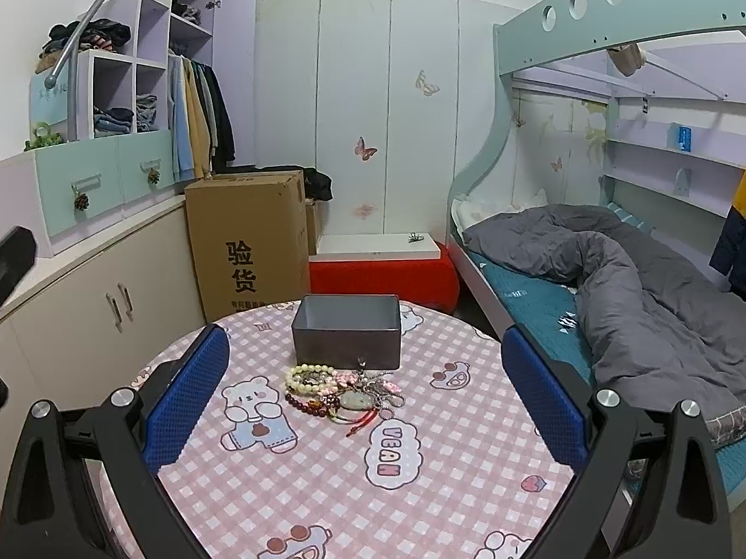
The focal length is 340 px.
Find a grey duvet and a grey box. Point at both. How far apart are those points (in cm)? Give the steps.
Grey duvet: at (632, 331), depth ≈ 61.5 cm
Grey box: at (338, 331), depth ≈ 41.9 cm
Gap in the image plane ≈ 70.2 cm
Depth gap = 61.5 - 41.9 = 19.6 cm
Straight-line distance = sqrt(gap in the image plane^2 + depth gap^2) = sqrt(70.2^2 + 19.6^2) = 72.9 cm
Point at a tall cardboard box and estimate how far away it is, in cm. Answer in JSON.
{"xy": [247, 222], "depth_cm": 122.6}
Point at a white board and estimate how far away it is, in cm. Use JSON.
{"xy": [424, 31], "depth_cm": 165.2}
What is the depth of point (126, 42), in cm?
87.7
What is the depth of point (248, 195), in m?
1.189
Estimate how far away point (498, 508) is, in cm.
21.9
